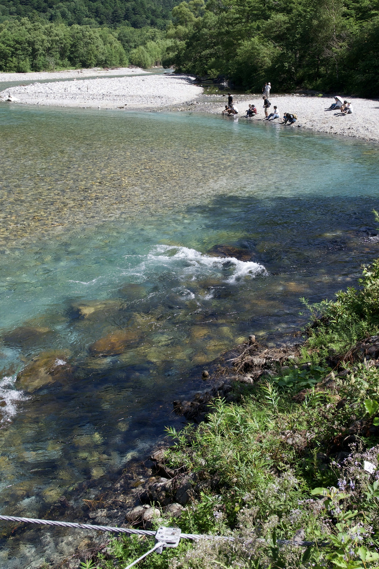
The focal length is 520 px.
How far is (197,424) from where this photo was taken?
6087 millimetres

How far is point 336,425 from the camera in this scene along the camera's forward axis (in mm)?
4578

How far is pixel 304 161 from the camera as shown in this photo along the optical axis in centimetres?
2192

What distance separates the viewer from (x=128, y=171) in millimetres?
19574

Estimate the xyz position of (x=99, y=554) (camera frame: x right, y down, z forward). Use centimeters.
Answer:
(-69, 205, 422)

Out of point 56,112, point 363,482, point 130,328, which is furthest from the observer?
point 56,112

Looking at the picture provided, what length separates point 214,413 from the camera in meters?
5.86

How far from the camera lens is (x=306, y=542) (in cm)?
312

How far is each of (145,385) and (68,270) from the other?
4.28 m

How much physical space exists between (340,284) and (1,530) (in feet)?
22.6

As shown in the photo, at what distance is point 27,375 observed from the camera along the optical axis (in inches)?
290

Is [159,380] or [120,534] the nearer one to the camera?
[120,534]

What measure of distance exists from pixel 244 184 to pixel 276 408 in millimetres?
13536

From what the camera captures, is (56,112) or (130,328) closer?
(130,328)

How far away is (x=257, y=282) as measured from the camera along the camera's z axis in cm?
1007

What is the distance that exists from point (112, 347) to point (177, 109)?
3716 cm

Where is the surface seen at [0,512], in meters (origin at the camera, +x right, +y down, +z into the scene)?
(-1.78, 2.13, 5.15)

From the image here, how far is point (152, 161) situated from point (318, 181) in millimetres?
7068

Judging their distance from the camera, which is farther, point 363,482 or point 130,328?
point 130,328

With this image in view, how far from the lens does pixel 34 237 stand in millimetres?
12298

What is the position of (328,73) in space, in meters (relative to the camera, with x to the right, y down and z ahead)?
(12.27, -18.69, 44.17)

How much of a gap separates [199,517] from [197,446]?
115cm

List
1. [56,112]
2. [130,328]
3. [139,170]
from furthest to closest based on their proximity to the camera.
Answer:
[56,112]
[139,170]
[130,328]
